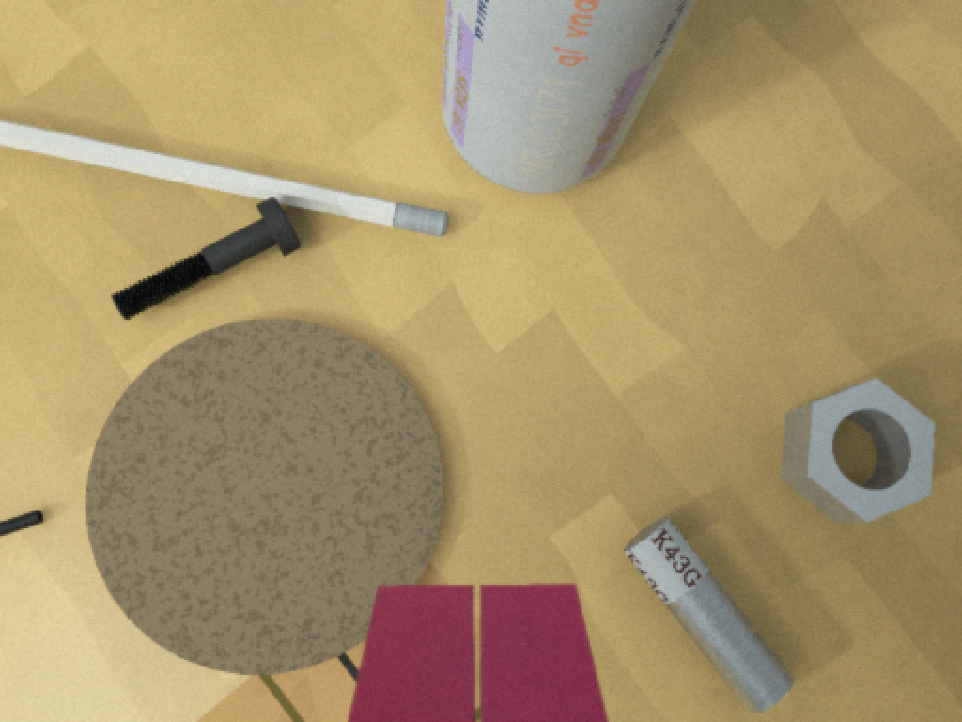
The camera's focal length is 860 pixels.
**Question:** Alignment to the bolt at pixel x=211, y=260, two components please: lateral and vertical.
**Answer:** 6.8 cm to the left and 3.8 cm up

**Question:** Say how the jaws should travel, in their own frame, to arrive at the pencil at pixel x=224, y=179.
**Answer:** 6.7 cm to the left, 5.8 cm up and 12.9 cm forward

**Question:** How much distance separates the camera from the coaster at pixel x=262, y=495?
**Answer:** approximately 21.9 cm

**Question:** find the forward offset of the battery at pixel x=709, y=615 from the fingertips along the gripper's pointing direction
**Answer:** approximately 8.3 cm

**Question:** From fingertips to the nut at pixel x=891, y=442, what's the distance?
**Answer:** approximately 15.4 cm

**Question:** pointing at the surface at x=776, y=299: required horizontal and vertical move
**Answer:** 8.5 cm to the right and 2.5 cm up

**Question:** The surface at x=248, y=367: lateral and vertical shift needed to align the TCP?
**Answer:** 5.9 cm to the left and 1.1 cm up

